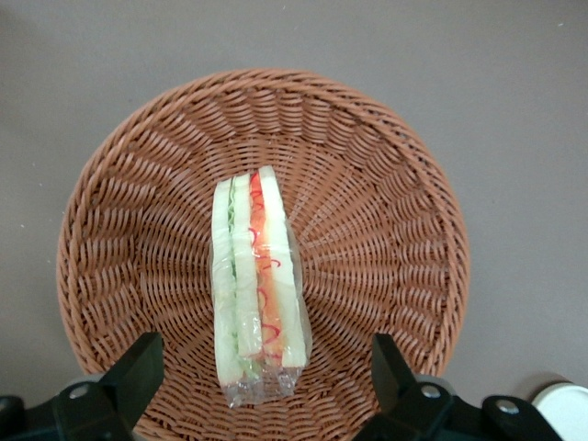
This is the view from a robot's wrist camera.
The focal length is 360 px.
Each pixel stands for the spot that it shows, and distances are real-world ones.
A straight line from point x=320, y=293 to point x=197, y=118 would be 0.167 m long.
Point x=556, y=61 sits 0.304 m from the camera.
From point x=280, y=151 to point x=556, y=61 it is 0.249 m.
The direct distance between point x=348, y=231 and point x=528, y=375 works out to 0.217 m.
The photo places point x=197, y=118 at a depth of 0.258 m.
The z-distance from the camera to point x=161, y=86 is 0.295 m.
